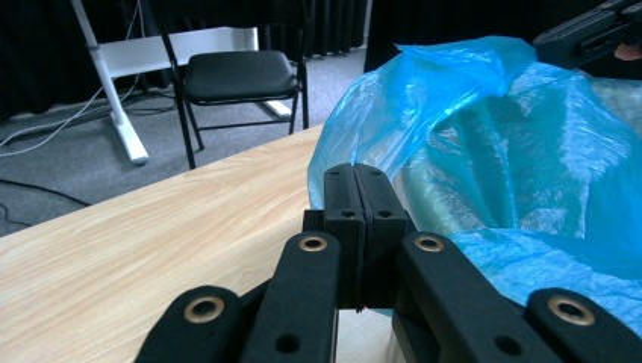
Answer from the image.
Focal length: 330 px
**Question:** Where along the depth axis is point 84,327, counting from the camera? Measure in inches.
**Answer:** Approximately 10.7 inches.

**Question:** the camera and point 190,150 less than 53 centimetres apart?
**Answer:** no

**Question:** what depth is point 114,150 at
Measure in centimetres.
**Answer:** Somewhere near 150.1 centimetres.

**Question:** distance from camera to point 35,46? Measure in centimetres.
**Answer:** About 152.4 centimetres.

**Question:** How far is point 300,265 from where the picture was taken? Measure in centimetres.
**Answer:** 6.6 centimetres from the camera.

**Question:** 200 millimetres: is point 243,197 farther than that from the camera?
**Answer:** yes

